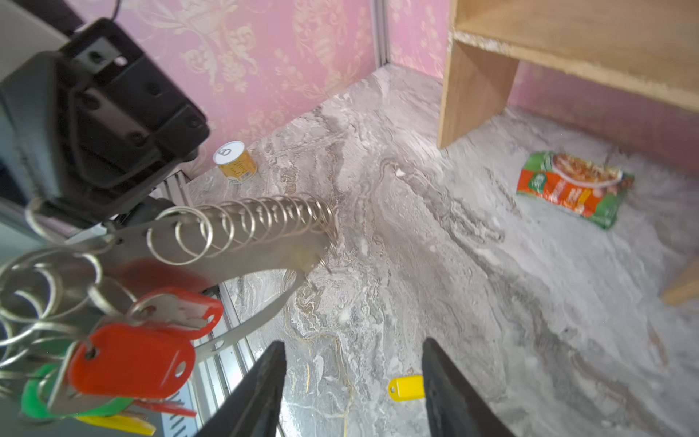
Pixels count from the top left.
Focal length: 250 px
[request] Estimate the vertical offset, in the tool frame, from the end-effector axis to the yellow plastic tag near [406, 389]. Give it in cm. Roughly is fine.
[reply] That's 22 centimeters down, gripper frame.
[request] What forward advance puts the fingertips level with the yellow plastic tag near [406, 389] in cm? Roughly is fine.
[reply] 11 centimeters more.
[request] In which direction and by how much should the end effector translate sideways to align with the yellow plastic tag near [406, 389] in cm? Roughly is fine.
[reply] Something like 7 centimeters to the right.
